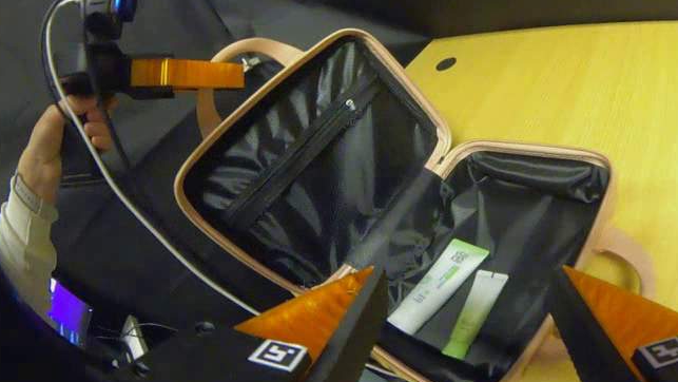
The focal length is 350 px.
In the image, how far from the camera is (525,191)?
14.09 inches

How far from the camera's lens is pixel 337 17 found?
84.1cm

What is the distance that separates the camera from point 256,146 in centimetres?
37.4

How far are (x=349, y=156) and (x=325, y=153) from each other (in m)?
0.031

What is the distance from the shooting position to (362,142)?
409 mm

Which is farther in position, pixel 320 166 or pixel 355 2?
pixel 355 2

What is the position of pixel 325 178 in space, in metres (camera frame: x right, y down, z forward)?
(-0.016, -0.016, 0.402)

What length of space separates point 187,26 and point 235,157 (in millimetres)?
603

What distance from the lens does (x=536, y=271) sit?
0.964 ft

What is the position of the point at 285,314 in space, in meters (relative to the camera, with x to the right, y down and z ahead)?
(-0.023, 0.052, 0.118)

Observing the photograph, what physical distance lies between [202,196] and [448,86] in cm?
56.2

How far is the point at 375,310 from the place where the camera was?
13.8 cm

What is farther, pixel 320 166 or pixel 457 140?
pixel 457 140

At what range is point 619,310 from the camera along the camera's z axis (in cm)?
8.0

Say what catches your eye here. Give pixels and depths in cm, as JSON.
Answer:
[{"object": "lid", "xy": [308, 150], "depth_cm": 39.1}]

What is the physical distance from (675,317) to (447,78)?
726 mm

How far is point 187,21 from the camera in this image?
0.710m

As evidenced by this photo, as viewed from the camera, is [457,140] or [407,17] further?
[407,17]
